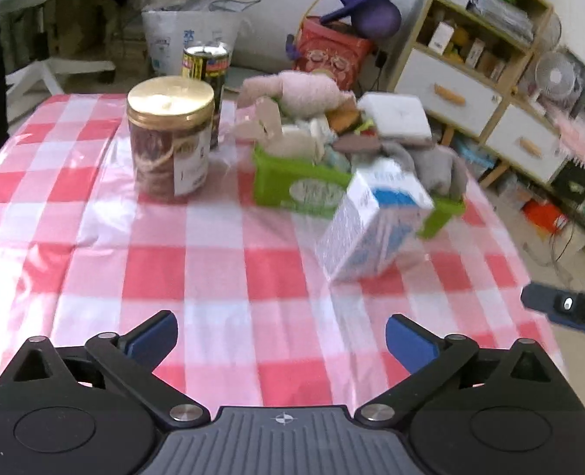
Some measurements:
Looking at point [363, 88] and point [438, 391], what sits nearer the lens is point [438, 391].
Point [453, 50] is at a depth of 35 inches.
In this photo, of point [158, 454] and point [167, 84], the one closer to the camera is point [158, 454].
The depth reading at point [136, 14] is 36 inches.
